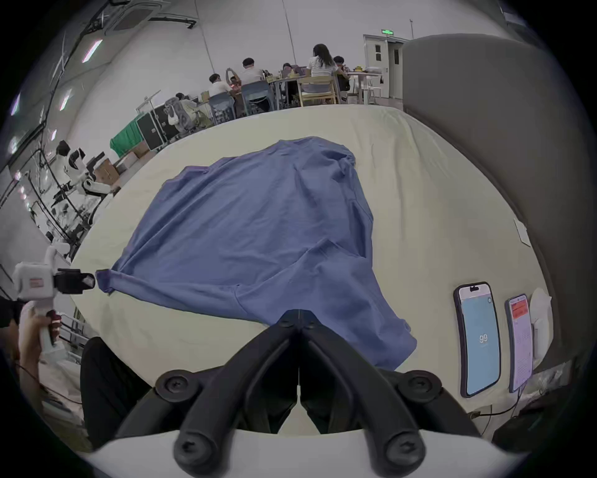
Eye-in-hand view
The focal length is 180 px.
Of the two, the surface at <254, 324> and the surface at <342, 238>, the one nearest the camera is the surface at <254, 324>.
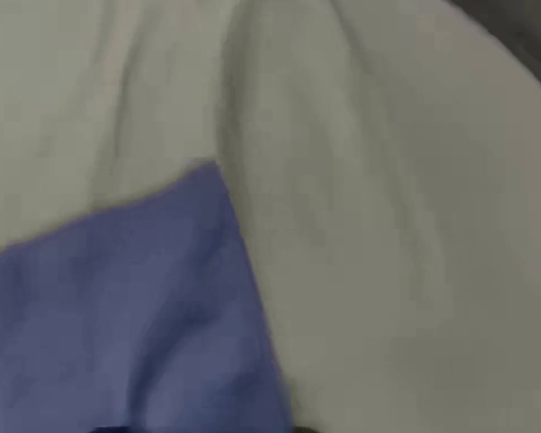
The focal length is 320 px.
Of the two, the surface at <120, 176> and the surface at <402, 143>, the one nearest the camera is the surface at <120, 176>.
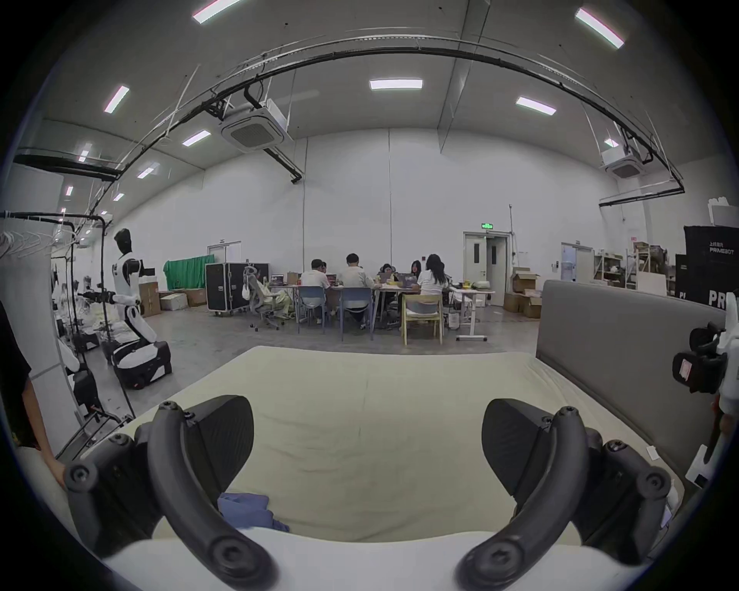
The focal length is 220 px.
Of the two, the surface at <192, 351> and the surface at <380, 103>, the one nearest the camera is the surface at <192, 351>.
